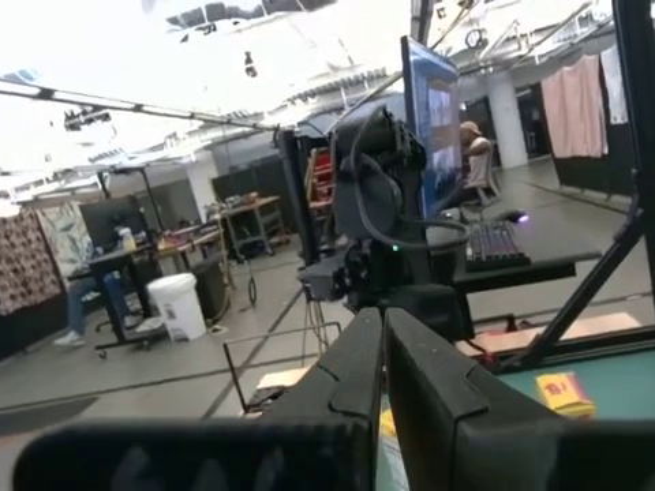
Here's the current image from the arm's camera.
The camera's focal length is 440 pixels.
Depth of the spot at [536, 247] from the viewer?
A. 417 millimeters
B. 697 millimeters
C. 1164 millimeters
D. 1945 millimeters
C
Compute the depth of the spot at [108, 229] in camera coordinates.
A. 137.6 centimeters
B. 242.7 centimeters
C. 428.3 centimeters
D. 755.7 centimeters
C
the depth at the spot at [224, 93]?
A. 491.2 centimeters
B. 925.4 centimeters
A
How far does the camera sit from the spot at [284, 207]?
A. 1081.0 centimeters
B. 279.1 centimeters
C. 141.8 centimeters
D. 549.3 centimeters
D
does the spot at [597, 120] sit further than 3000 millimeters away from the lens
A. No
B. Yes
B
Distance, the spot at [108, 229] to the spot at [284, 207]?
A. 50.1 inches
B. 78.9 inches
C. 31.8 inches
B
